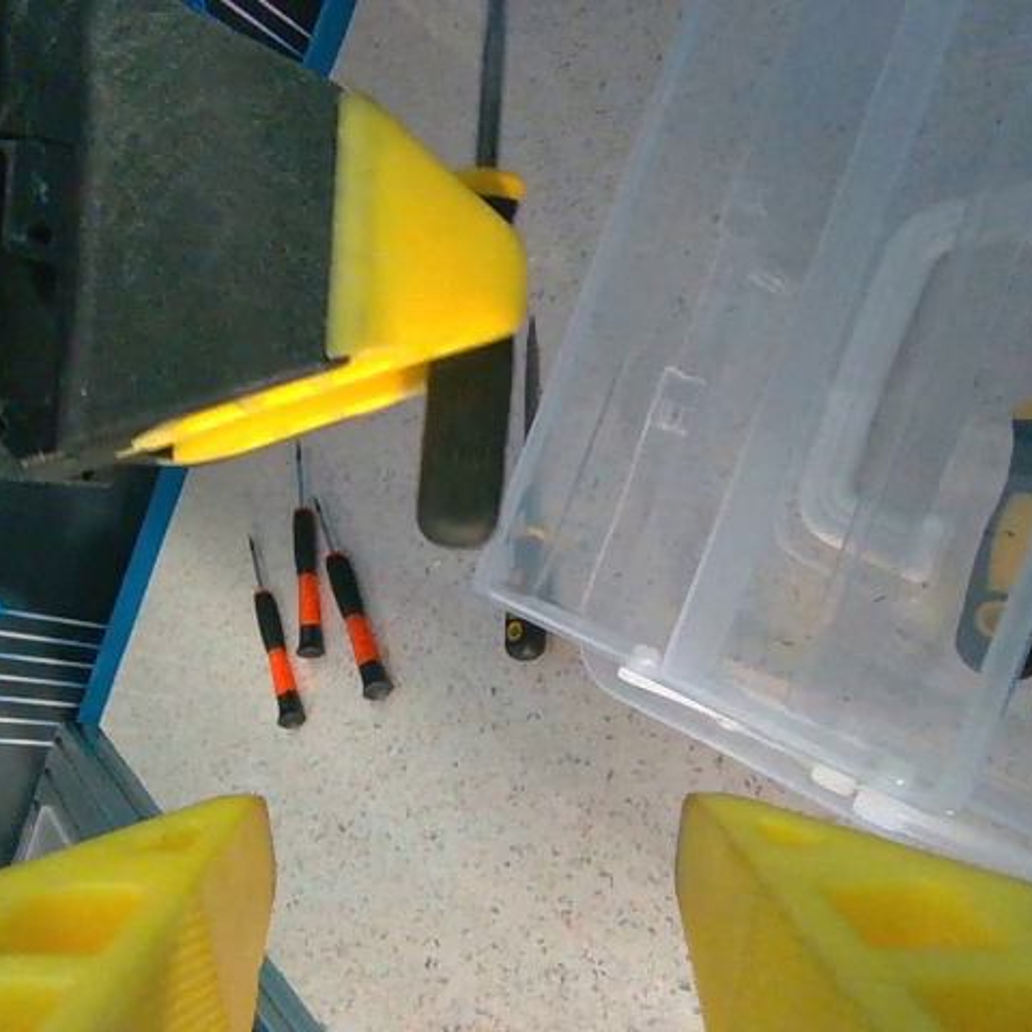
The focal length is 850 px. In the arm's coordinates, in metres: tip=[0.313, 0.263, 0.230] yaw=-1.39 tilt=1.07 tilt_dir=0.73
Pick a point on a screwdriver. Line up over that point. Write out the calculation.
Screwdriver: at (336, 564)
Where the gripper would land: (995, 850)
Offset right in the image ≈ -0.297 m
Offset up in the image ≈ 0.159 m
Image right, in the arm's axes = (cos(yaw), sin(yaw)) = (cos(-1.39), sin(-1.39)) = (0.180, -0.984)
Image up, in the arm's axes = (-sin(yaw), cos(yaw)) = (0.984, 0.180)
Move = offset right · image right + offset up · image up = -0.297 · (0.180, -0.984) + 0.159 · (0.984, 0.180) = (0.103, 0.321) m
Target = tip + move = (0.313, 0.263) + (0.103, 0.321) = (0.416, 0.584) m
Distance to move = √(0.103² + 0.321²) = 0.337 m
Lined up to begin with (within 0.02 m)? 0.337 ≥ 0.02, so no
